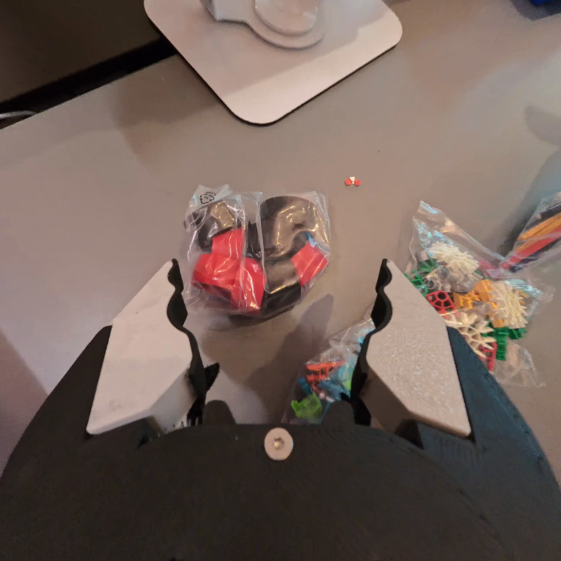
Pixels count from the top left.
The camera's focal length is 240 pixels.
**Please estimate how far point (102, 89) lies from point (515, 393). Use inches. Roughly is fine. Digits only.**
17

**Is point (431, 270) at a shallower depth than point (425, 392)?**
Nope.

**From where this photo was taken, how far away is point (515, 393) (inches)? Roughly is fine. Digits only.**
8

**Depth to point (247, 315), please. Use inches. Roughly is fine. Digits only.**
6

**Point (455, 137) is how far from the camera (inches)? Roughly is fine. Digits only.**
10

